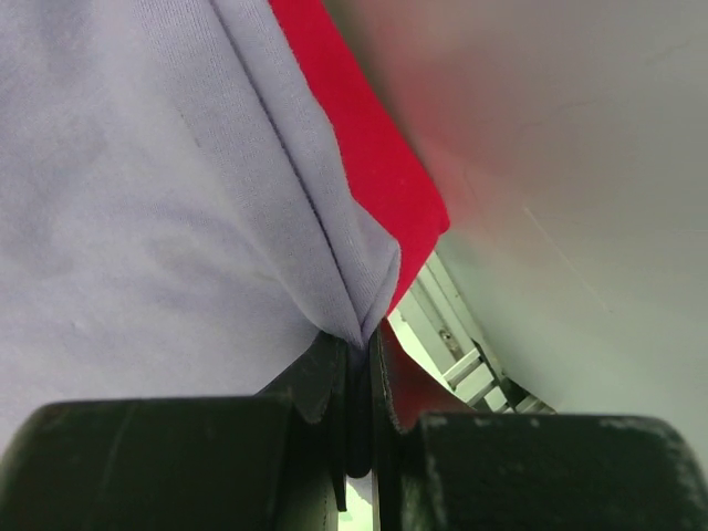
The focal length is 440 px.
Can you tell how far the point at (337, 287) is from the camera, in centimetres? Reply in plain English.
Along the camera's viewing axis, the point at (337, 287) is 12.2cm out.
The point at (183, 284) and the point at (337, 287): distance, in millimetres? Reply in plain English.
The actual distance between the point at (183, 284) and the point at (337, 287) is close to 76mm.
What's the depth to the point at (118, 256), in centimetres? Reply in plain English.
Along the camera's viewing axis, the point at (118, 256) is 16.8cm out.
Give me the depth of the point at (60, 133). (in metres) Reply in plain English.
The camera sees the point at (60, 133) at a depth of 0.156m.
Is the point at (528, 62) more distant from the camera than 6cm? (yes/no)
Yes
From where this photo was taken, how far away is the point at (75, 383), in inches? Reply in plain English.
From the viewpoint of this photo, the point at (75, 383) is 7.1in away.
